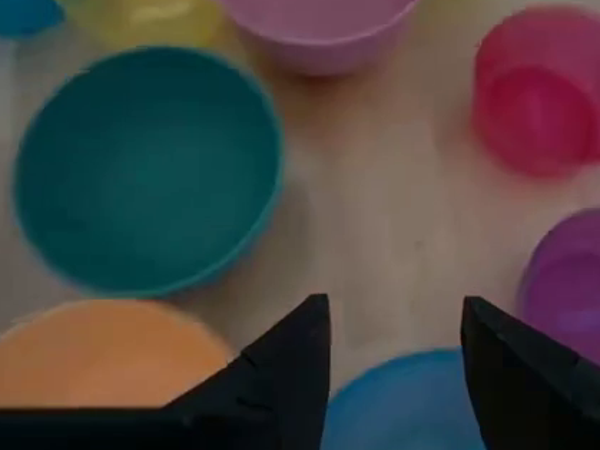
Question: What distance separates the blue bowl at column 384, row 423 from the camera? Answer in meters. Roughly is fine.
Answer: 0.26 m

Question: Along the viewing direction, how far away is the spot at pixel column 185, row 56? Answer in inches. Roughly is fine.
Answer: 12 in

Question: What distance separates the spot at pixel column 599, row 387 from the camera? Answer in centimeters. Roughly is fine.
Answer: 6 cm

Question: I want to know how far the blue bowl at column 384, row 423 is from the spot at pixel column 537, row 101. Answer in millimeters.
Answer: 254 mm

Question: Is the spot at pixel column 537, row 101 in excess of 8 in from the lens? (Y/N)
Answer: Y

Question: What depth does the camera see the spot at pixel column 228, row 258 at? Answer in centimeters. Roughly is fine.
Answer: 25 cm

